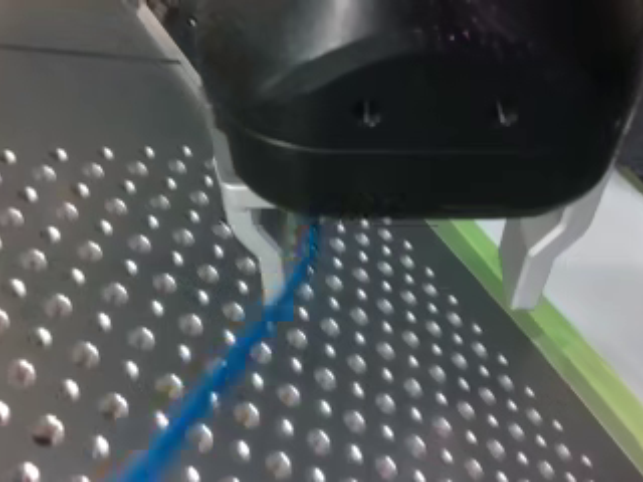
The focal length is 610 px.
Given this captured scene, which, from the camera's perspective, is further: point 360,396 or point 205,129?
point 205,129

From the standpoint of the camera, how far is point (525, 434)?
0.277 metres

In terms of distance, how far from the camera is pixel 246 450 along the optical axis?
0.202m

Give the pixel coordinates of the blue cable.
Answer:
(226,370)

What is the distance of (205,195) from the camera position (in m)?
0.283

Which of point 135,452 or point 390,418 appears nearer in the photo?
point 135,452

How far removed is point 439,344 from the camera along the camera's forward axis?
291mm

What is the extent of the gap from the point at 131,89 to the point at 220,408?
0.178 m

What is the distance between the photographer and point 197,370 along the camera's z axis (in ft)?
0.707

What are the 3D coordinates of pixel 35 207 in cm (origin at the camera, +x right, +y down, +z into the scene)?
(-10.4, -1.2, 23.1)

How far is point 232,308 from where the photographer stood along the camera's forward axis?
24.4 cm

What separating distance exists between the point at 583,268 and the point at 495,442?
0.784ft

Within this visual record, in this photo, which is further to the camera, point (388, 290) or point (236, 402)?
point (388, 290)

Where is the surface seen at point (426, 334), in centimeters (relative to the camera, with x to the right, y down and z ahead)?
(5.1, 4.5, 29.1)

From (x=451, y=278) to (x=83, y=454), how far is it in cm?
21.8

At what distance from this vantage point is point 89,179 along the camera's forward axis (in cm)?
25.4

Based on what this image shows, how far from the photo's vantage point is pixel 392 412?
9.63 inches

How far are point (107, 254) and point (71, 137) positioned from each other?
0.065 meters
